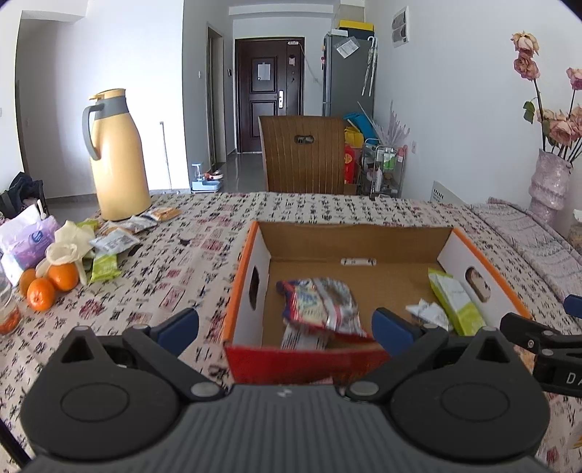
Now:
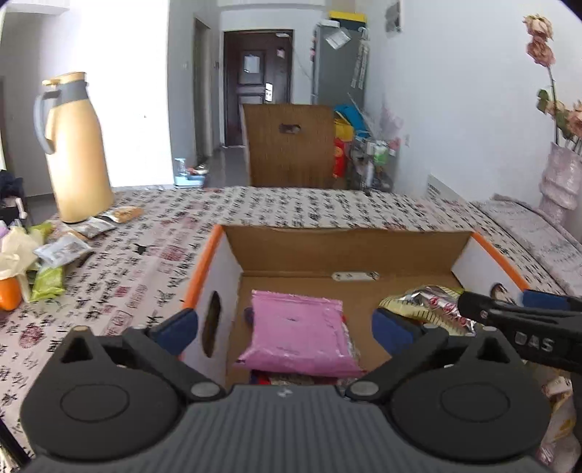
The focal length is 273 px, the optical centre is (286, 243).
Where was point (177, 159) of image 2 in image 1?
[194, 165]
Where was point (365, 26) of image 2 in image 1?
[373, 35]
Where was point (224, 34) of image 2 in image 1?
[236, 41]
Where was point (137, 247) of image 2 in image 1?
[180, 241]
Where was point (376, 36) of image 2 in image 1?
[384, 46]
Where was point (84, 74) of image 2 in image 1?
[124, 90]
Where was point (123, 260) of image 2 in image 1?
[170, 250]
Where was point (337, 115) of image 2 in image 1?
[347, 123]
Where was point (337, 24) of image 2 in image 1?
[346, 33]
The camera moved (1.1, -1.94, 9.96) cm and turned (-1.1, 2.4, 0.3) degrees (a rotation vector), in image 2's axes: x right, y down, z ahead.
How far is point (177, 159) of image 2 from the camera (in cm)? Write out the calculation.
In image 1: (194, 165)
Lens distortion: too large to triangulate
Depth by eye ≈ 257.1 cm
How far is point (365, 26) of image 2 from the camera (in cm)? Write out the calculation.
In image 1: (373, 35)
Lens distortion: too large to triangulate
Depth by eye ≈ 216.8 cm
